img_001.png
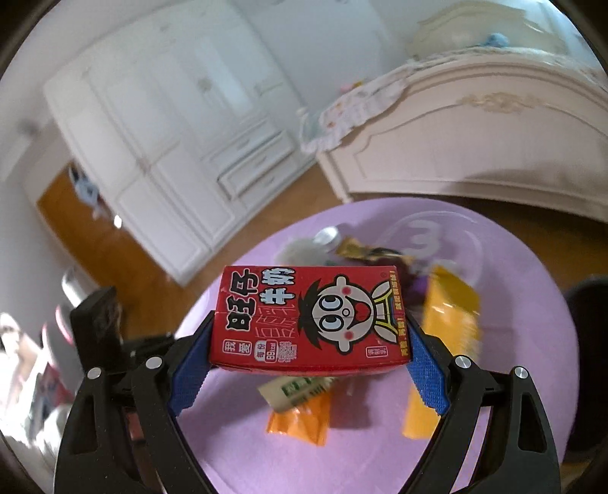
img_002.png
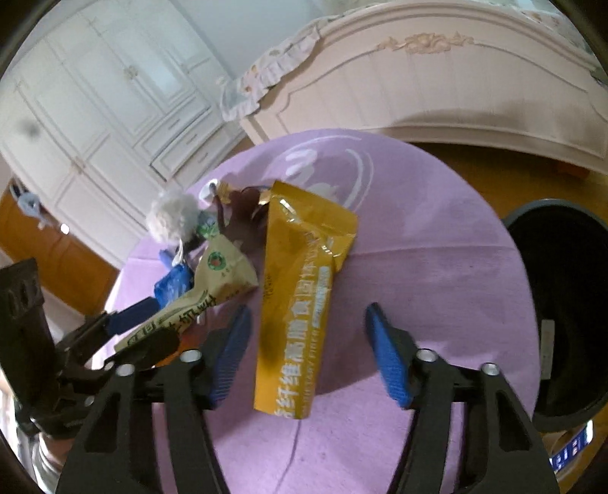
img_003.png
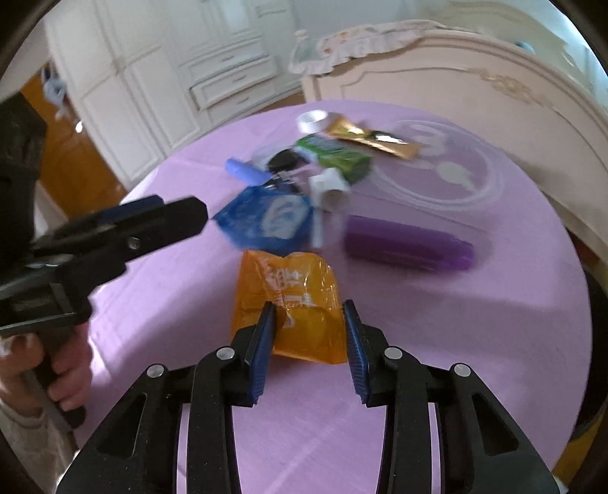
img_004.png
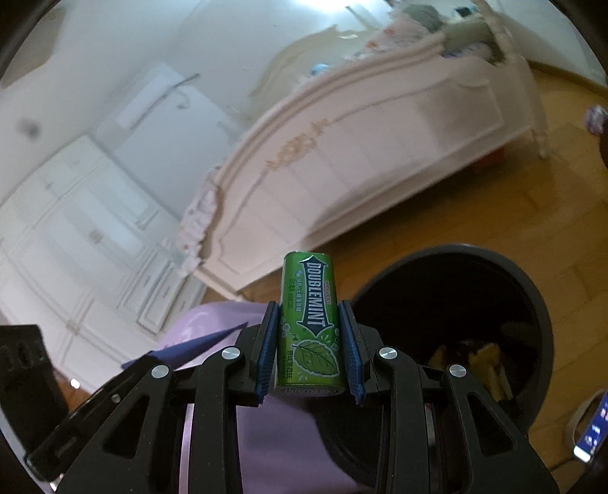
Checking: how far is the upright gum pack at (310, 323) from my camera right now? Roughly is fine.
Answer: 0.1 meters
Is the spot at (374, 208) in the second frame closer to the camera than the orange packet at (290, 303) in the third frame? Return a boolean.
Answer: false
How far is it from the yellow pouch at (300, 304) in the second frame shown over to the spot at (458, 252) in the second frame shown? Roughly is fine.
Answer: 0.1 meters
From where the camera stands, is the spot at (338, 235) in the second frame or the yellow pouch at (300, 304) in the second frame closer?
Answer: the yellow pouch at (300, 304) in the second frame
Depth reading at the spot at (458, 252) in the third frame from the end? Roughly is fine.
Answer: 0.1 meters
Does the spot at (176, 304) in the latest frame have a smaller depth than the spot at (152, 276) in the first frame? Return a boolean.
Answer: true
